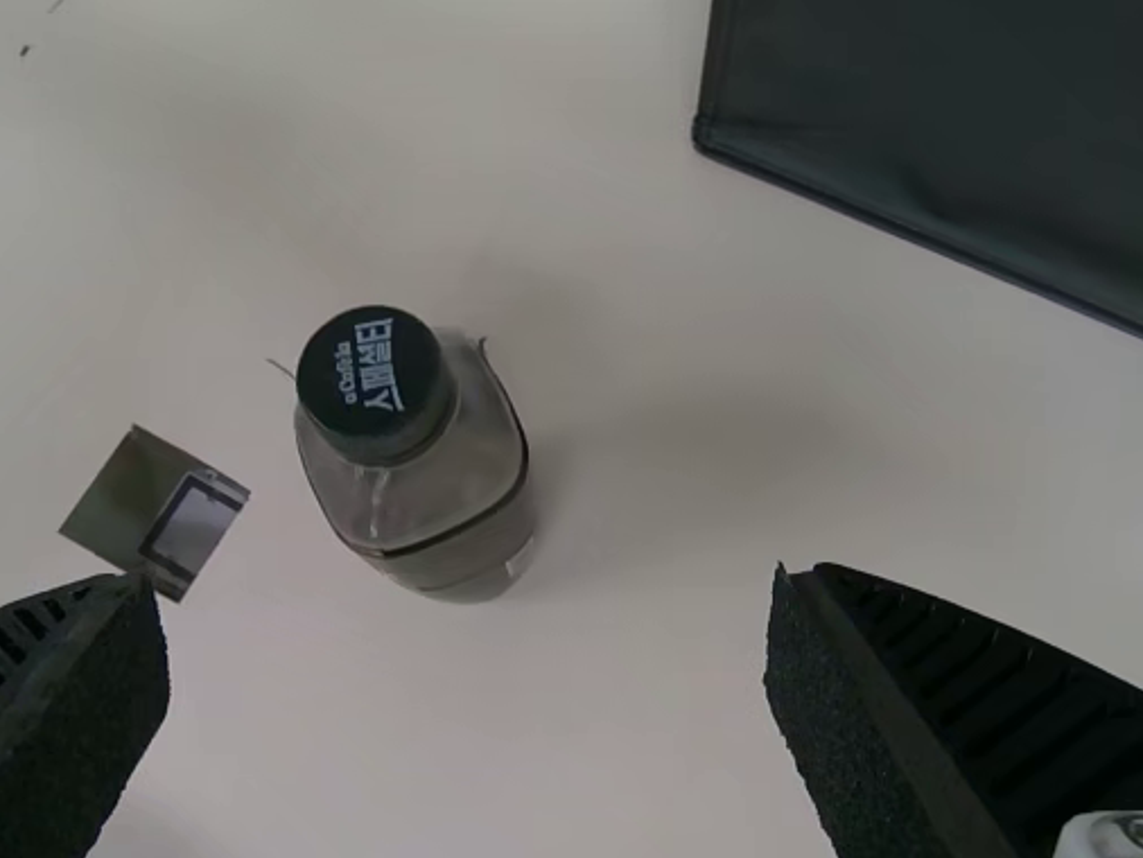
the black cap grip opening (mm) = 37
